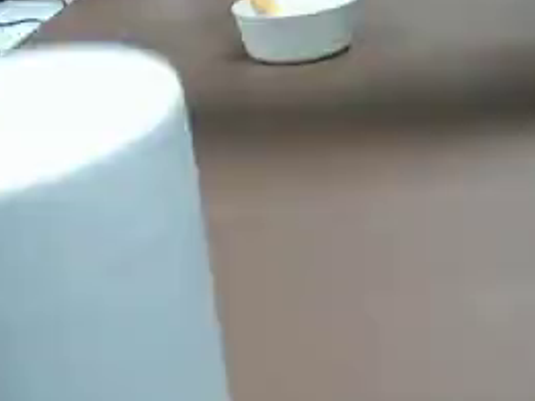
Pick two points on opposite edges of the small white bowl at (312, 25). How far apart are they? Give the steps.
Physical size ≈ 10.3 cm
Opposite edges: (238, 23), (353, 23)
Size in pixels = 353 - 238 = 115 px
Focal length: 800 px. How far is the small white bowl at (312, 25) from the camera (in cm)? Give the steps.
Distance = focal length × physical size / size in pixels = 800 × 10.3 / 115 = 71.7 cm
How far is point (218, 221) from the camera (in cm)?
47.0
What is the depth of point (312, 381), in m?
0.331
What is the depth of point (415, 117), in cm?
56.4
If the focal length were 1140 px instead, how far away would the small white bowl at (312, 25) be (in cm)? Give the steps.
Distance = focal length × physical size / size in pixels = 1140 × 10.3 / 115 = 102.1 cm
